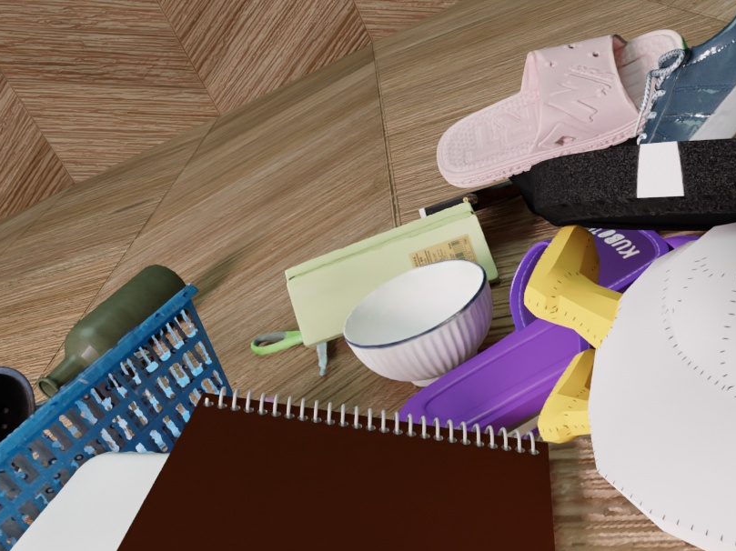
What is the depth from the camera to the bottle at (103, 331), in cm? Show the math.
Edges: (38, 386), (175, 272)
Actual span across the view ≈ 20.7 cm
Apparent span = √((175 − 38)² + (386 − 272)²) = 178 px
Focal length ≈ 830 px
Distance from the camera = focal length × actual span ÷ apparent span = 830 × 20.7 ÷ 178 = 96.5 cm
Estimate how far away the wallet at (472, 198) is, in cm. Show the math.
Edges: (421, 217), (517, 187)
Actual span across the view ≈ 10.2 cm
Apparent span = √((517 − 421)² + (217 − 187)²) = 101 px
Distance from the camera = focal length × actual span ÷ apparent span = 830 × 10.2 ÷ 101 = 83.8 cm
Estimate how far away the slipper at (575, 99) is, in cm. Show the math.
Edges: (459, 120), (684, 47)
Actual span across the view ≈ 20.6 cm
Apparent span = √((684 − 459)² + (120 − 47)²) = 237 px
Distance from the camera = focal length × actual span ÷ apparent span = 830 × 20.6 ÷ 237 = 72.1 cm
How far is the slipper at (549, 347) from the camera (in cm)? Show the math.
Edges: (402, 418), (694, 236)
Actual span across the view ≈ 23.3 cm
Apparent span = √((694 − 402)² + (418 − 236)²) = 344 px
Distance from the camera = focal length × actual span ÷ apparent span = 830 × 23.3 ÷ 344 = 56.2 cm
